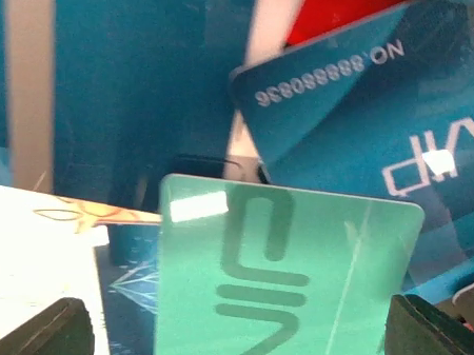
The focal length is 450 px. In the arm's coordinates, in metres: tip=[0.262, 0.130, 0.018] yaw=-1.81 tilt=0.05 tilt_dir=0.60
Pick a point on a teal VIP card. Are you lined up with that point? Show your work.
Teal VIP card: at (283, 260)
Where the gripper would land: (246, 279)
Offset right in the picture: about 0.009 m
Offset up in the picture: about 0.006 m
Picture right, in the arm's axes = (cos(yaw), sin(yaw)) = (cos(-1.81), sin(-1.81)) = (-0.237, -0.972)
Picture up, in the arm's axes = (-sin(yaw), cos(yaw)) = (0.972, -0.237)
Move = offset right * picture right + offset up * picture up = 0.009 * (-0.237, -0.972) + 0.006 * (0.972, -0.237) = (0.004, -0.010) m
Goal = tip + move = (0.262, 0.130) + (0.004, -0.010) = (0.266, 0.120) m
Distance to move = sqrt(0.004^2 + (-0.010)^2) = 0.011 m
Lined up (within 0.02 m)? 0.011 < 0.02, so yes
